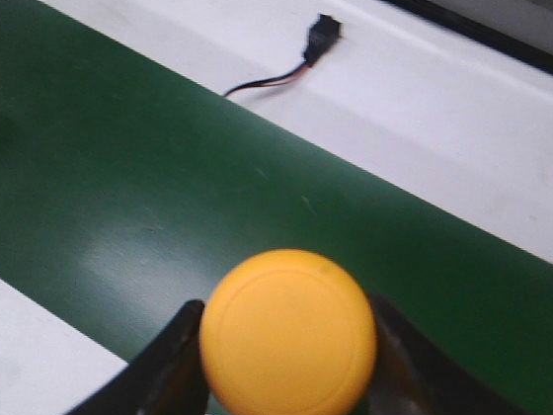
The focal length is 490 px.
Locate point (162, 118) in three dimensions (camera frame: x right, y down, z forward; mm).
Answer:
(-66, -51, 281)

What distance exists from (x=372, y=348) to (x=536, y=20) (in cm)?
33.0

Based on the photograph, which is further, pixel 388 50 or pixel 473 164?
pixel 388 50

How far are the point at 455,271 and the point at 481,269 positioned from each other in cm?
1.3

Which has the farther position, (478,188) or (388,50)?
(388,50)

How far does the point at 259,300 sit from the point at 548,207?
29.7 cm

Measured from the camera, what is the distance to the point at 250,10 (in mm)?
395

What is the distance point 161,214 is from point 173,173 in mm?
25

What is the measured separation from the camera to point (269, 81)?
1.163ft

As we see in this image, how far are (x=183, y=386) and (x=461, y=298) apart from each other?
0.187 metres

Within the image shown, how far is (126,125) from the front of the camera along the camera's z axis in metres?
0.280

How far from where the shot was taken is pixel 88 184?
268mm

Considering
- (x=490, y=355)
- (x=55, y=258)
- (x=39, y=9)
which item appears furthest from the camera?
(x=39, y=9)

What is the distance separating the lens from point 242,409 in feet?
0.302

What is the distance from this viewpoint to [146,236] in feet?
0.840

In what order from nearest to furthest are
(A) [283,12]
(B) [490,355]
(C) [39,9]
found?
(B) [490,355] → (C) [39,9] → (A) [283,12]

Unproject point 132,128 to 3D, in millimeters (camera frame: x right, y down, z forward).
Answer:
(-82, -45, 279)

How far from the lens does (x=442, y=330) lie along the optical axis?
23.4 centimetres

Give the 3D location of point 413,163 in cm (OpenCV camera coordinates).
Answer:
(9.6, -3.1, 34.1)

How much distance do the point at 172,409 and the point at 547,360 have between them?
21.0cm

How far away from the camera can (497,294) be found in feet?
0.784

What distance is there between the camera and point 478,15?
0.367m

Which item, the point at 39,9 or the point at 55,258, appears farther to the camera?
the point at 39,9
